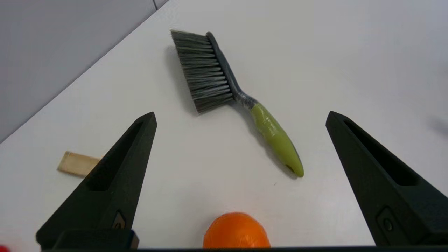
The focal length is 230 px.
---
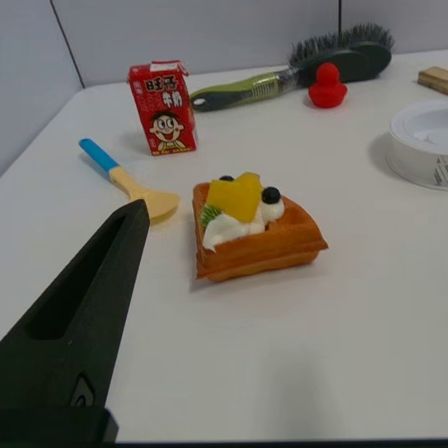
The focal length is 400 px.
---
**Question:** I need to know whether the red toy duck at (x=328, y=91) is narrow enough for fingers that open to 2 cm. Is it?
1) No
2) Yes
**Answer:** 1

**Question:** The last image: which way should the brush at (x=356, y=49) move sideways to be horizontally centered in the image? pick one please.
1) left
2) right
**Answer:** 1

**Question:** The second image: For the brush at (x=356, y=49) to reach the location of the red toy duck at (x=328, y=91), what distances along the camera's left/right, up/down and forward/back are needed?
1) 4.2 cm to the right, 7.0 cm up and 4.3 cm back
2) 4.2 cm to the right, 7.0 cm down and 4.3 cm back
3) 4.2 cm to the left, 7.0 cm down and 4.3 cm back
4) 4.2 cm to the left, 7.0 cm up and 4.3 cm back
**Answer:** 3

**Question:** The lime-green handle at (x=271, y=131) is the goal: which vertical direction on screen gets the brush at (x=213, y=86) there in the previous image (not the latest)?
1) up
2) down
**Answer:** 2

